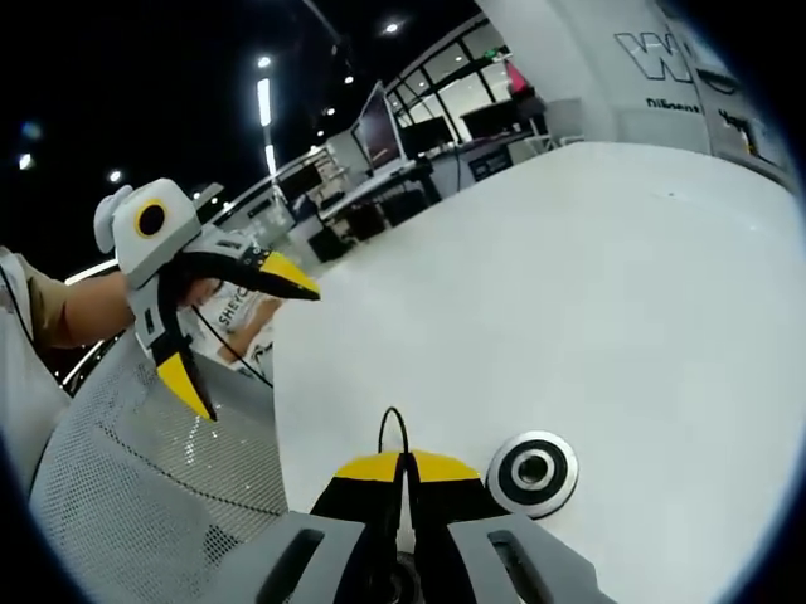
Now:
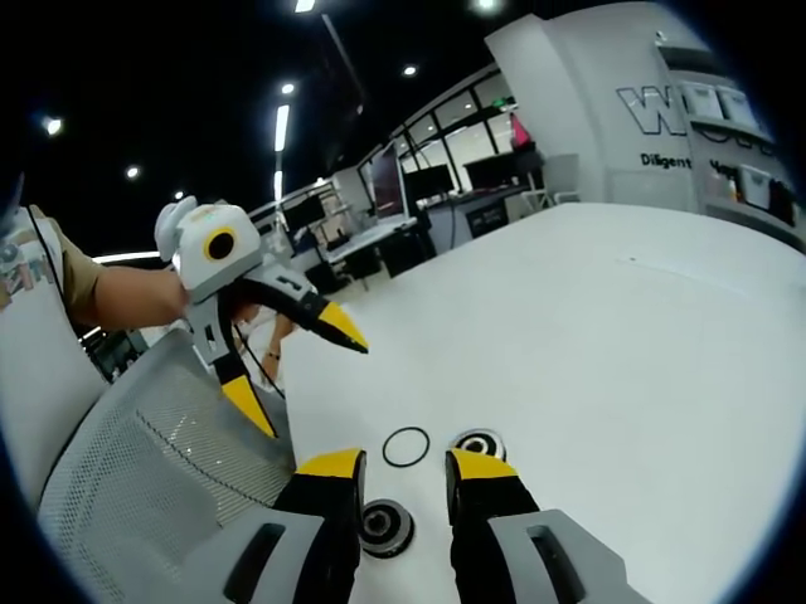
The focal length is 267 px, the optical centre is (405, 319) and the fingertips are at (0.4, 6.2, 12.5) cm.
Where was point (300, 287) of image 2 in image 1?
[240, 245]
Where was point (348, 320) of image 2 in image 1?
[294, 266]
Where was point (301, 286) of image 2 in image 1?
[241, 244]
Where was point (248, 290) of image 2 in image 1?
[191, 264]
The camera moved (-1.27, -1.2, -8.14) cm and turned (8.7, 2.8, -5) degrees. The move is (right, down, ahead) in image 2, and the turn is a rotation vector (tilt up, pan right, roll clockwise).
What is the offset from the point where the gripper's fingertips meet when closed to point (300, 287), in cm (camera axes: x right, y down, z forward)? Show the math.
In image 1: (240, 245)
Lens distortion: too large to triangulate
Estimated depth ≈ 21.3 cm
Right of the camera ≈ -9.0 cm
Down from the camera ≈ -2.8 cm
Offset = (right, down, depth) - fingertips = (-9.0, -2.8, 21.3) - (0.4, 6.2, 12.5) = (-9.4, -9.0, 8.8) cm
Would the fingertips close on that exact spot? no
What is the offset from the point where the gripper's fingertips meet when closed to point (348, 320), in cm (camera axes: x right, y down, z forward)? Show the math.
In image 1: (294, 266)
Lens distortion: small
With the camera's turn undone = (294, 266) rotated by (-8.7, -2.8, 5) degrees = (284, 297)
Disparity in x = 284 - 348 = -64 px
Pixels from centre = 284 - 405 = -121 px
Depth = (focal length · move right - pixels from centre · move ahead) / disparity = (267 · (-1.27) - (-121) · (-8.14)) / (-64) = (-339.09 - 984.94) / (-64) = -1324.03 / (-64) = 20.7 cm
Right of the camera = (x - centre x) · depth / focal length = (348 - 405) · 20.7 / 267 = -4.4 cm
Down from the camera = (y - centre y) · depth / focal length = (320 - 319) · 20.7 / 267 = 0.1 cm
Offset = (right, down, depth) - fingertips = (-4.4, 0.1, 20.7) - (0.4, 6.2, 12.5) = (-4.8, -6.1, 8.2) cm
Would the fingertips close on that exact spot? no
